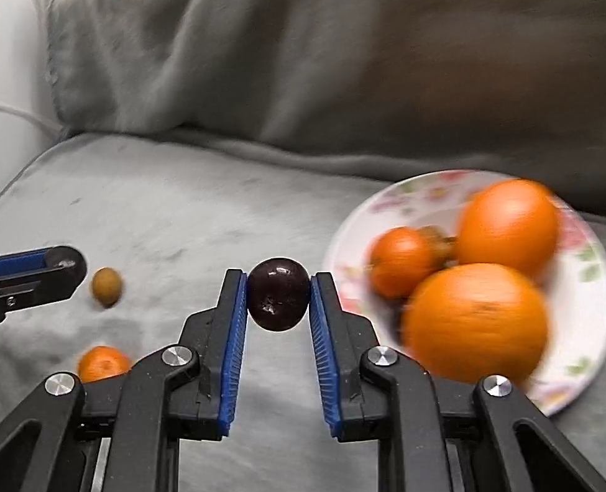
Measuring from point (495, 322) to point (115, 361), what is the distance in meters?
0.201

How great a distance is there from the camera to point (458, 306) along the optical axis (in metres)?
0.147

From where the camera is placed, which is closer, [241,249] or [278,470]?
[278,470]

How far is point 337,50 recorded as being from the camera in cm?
24.1

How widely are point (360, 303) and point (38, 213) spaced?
0.353 meters

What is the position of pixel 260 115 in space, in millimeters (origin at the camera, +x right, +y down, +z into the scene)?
(-38, -120, 337)

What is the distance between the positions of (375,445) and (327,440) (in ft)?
0.082

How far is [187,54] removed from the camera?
28.6 cm

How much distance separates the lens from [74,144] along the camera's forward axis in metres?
0.424

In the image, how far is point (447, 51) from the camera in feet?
0.692

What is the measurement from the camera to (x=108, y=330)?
9.67 inches

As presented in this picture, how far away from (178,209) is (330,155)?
0.142 m

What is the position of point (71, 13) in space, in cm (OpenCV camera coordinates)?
(-27.0, -26.3, 32.5)

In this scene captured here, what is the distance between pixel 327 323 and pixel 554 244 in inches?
6.27

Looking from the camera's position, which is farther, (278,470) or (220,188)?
(220,188)

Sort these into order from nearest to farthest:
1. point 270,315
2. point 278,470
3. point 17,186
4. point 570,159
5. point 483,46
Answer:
point 270,315 < point 278,470 < point 483,46 < point 570,159 < point 17,186

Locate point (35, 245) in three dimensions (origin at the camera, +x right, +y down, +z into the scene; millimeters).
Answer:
(-264, 10, 315)

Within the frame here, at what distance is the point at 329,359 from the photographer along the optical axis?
0.084 metres

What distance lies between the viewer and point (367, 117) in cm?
27.8

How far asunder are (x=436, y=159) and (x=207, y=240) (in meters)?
0.192

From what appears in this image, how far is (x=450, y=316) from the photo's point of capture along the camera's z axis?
0.148 m

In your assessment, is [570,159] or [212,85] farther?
[212,85]

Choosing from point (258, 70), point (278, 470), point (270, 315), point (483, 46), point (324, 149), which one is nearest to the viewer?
point (270, 315)
